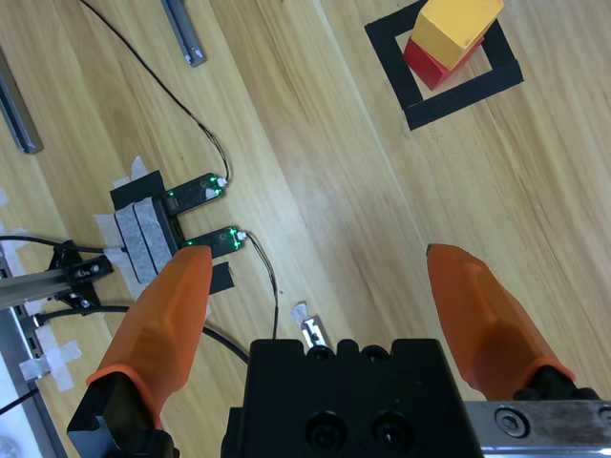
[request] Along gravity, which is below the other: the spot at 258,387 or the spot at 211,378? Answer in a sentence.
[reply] The spot at 211,378 is lower.
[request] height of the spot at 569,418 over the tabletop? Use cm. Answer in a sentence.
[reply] It's 26.8 cm up.
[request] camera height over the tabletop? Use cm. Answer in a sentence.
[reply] It's 34.4 cm up.
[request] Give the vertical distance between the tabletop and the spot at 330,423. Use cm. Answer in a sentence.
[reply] It's 27.6 cm up.
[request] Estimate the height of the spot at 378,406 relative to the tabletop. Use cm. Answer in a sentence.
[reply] Its height is 27.5 cm.
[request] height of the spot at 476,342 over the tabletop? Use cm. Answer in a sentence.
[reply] It's 23.5 cm up.
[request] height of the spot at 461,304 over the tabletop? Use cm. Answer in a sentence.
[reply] Its height is 22.6 cm.
